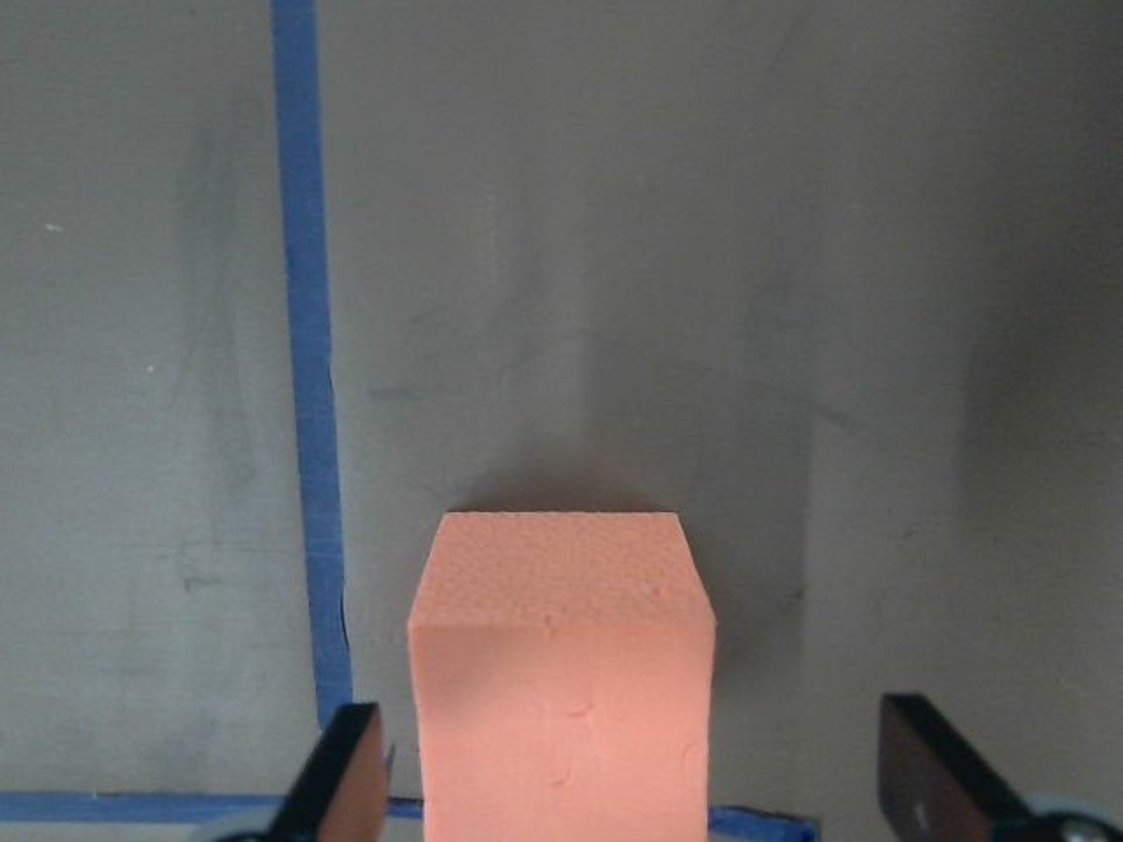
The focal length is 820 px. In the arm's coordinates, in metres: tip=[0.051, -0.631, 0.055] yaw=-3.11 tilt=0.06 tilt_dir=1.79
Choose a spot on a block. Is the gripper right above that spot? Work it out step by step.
Block: pixel (564, 676)
Spot straight below the gripper: (626, 717)
Gap right in the image ≈ -0.012 m
Gap up in the image ≈ 0.012 m
Image right, in the arm's axes = (cos(yaw), sin(yaw)) = (cos(-3.11), sin(-3.11)) = (-1.000, -0.032)
Image up, in the arm's axes = (-sin(yaw), cos(yaw)) = (0.032, -1.000)
Move = gap right · image right + gap up · image up = -0.012 · (-1.000, -0.032) + 0.012 · (0.032, -1.000) = (0.012, -0.012) m
Target = tip + move = (0.051, -0.631) + (0.012, -0.012) = (0.063, -0.643) m
Distance to move = √(0.012² + (-0.012)²) = 0.017 m
Lined up (within 0.02 m)? 0.017 < 0.02, so yes
